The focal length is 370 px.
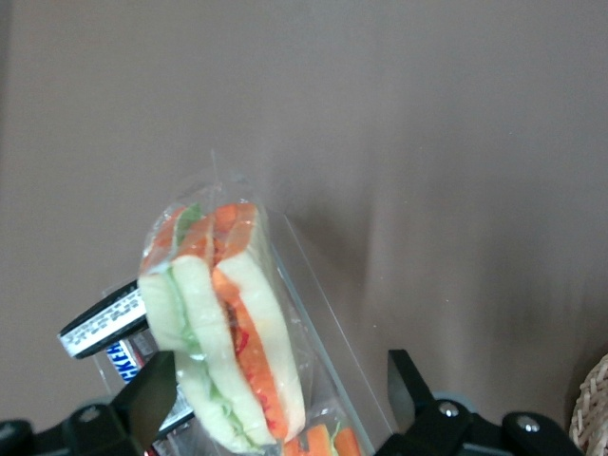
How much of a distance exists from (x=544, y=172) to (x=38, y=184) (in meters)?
0.53

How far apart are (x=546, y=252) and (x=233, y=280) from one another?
0.33m

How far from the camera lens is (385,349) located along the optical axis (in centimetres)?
36.4

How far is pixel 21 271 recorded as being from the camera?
1.343ft

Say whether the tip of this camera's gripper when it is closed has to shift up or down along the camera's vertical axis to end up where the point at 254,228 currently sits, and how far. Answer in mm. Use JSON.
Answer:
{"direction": "up", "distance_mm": 53}

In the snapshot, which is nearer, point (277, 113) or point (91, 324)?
point (91, 324)

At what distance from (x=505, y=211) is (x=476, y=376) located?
0.535ft

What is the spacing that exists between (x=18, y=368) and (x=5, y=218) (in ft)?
0.56

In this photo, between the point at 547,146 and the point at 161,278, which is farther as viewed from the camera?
the point at 547,146

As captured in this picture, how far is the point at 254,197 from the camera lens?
379 mm

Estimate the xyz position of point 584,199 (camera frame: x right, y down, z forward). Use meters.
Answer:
(0.262, -0.027, 0.343)

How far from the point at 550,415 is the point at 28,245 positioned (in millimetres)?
572

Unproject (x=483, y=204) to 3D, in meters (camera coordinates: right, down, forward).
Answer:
(0.170, -0.023, 0.354)

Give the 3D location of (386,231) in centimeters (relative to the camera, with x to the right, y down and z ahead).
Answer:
(7.8, 0.3, 36.4)

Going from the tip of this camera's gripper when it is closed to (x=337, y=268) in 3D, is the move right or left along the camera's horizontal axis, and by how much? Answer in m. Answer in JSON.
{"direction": "right", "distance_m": 0.039}

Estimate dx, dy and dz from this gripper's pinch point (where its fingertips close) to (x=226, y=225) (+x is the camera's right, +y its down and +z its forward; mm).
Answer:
(-25, -55, 3)

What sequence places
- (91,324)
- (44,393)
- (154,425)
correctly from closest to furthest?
(154,425), (91,324), (44,393)

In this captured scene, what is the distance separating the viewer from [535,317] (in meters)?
0.35

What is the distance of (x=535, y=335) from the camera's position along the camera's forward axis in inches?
13.68

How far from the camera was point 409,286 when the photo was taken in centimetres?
36.2

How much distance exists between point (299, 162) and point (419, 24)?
182 millimetres

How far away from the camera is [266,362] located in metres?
0.14

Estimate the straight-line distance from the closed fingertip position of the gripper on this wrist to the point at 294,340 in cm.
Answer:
10.0

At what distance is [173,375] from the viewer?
0.14m

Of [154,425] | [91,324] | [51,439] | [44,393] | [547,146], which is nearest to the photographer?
[51,439]

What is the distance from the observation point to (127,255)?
39.5 cm
